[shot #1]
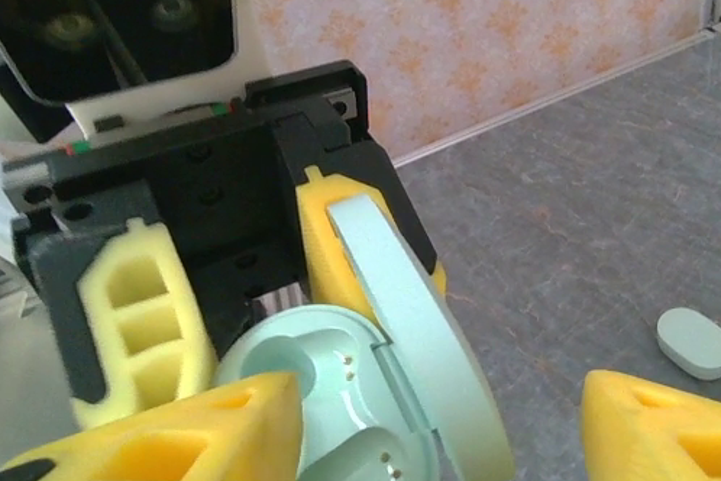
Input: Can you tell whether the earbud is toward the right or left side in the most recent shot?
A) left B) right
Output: B
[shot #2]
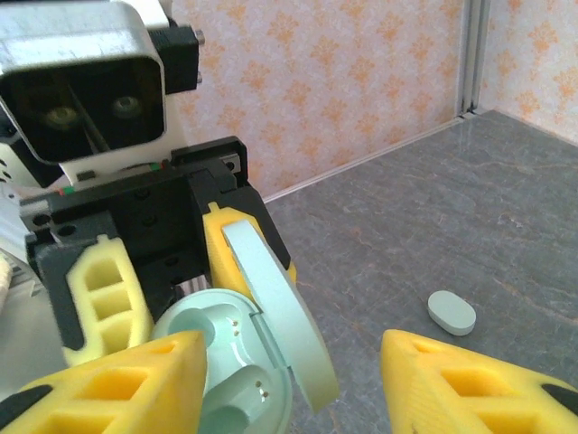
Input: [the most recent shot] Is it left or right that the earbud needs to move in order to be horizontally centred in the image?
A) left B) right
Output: A
